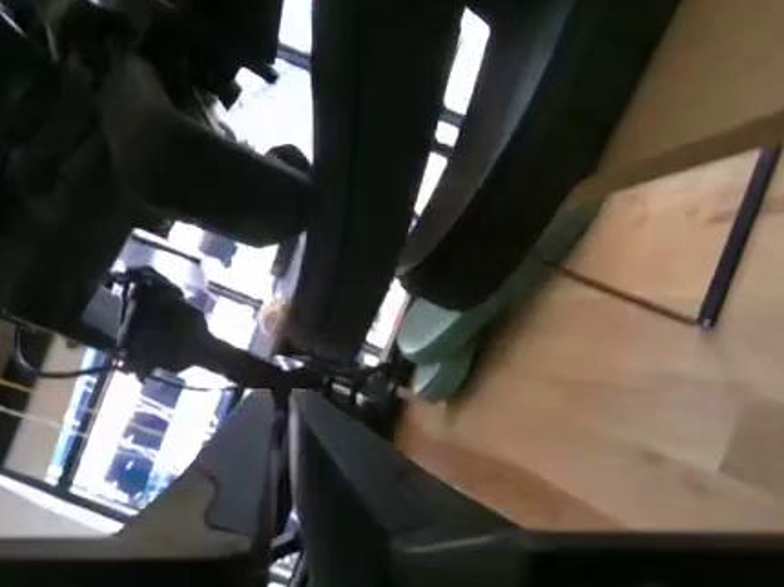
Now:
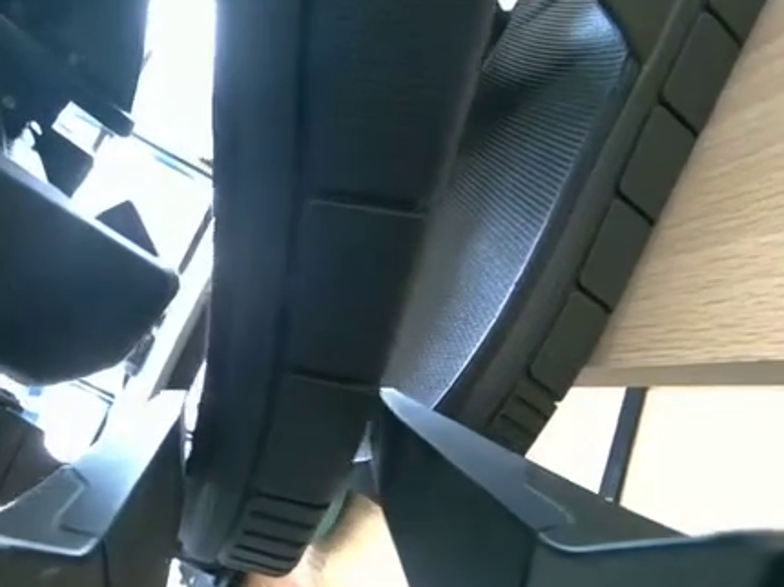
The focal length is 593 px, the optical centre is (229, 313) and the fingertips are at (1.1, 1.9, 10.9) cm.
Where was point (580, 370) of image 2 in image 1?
[575, 187]
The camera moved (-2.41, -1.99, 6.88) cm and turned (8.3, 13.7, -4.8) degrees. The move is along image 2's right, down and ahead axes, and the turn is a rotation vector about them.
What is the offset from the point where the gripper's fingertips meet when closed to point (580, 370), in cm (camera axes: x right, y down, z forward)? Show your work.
Same point in image 1: (575, 187)
Lens distortion: small
With the camera's turn undone = (575, 187) rotated by (-8.3, -13.7, 4.8) degrees = (406, 303)
Parallax in x = 406 - 580 = -174 px
Pixels from centre = 406 - 229 = 177 px
Depth = (focal length * move right - pixels from centre * move ahead) / parallax = (593 * (-2.41) - 177 * 6.88) / (-174) = (-1429.13 - 1217.76) / (-174) = -2646.89 / (-174) = 15.2 cm
Right of the camera = (x - centre x) * depth / focal length = (580 - 229) * 15.2 / 593 = 9.0 cm
Down from the camera = (y - centre y) * depth / focal length = (370 - 313) * 15.2 / 593 = 1.5 cm
From the fingertips = (right, down, depth) - fingertips = (9.0, 1.5, 15.2) - (1.1, 1.9, 10.9) = (7.9, -0.4, 4.3) cm
If I closed now, would that point be between the fingertips? no
